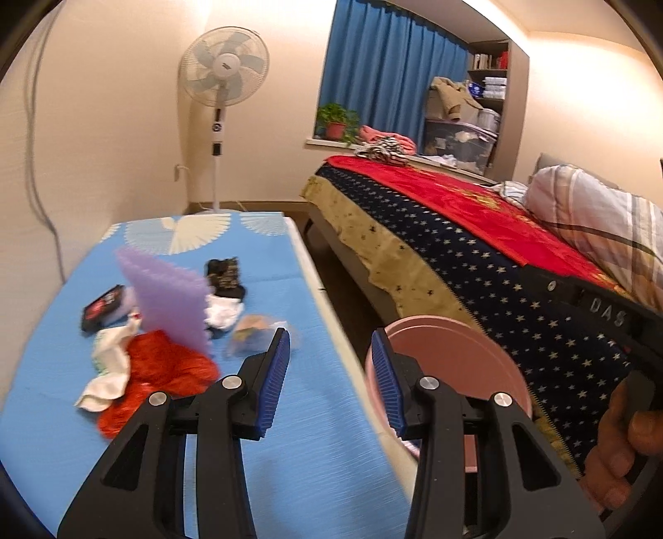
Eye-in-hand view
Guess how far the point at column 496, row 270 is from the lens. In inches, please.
13.5 inches
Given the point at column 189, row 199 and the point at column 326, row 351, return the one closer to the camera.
the point at column 326, row 351
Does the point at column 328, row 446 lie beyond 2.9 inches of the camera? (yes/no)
yes
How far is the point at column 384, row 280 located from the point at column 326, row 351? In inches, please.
15.1 inches
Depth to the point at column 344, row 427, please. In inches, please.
7.7 inches
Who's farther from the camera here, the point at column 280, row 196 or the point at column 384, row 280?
the point at column 280, row 196
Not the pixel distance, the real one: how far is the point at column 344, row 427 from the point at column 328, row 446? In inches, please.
0.9 inches
